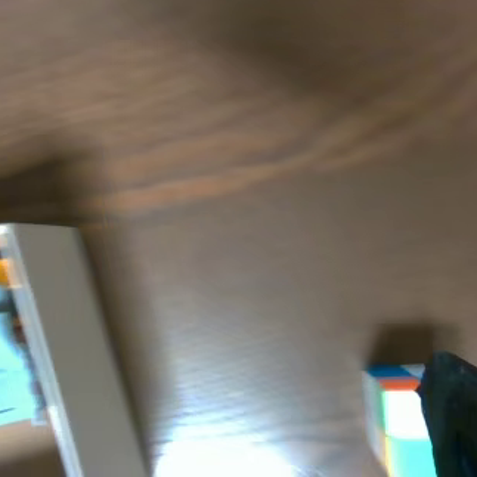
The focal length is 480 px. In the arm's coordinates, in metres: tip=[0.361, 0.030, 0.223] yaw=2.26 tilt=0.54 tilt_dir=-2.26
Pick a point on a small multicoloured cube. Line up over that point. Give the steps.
Small multicoloured cube: at (397, 437)
Spot straight below the gripper: (232, 295)
Offset right in the image: about 0.092 m
Offset up in the image: about -0.072 m
Image right, in the arm's axes = (cos(yaw), sin(yaw)) = (cos(2.26), sin(2.26)) = (-0.636, 0.772)
Image up, in the arm's axes = (-sin(yaw), cos(yaw)) = (-0.772, -0.636)
Move = offset right * image right + offset up * image up = 0.092 * (-0.636, 0.772) + (-0.072) * (-0.772, -0.636) = (-0.003, 0.117) m
Target = tip + move = (0.361, 0.030) + (-0.003, 0.117) = (0.358, 0.147) m
Distance to move = sqrt((-0.003)^2 + 0.117^2) = 0.117 m
Lined up already (within 0.02 m)? 0.117 >= 0.02, so no
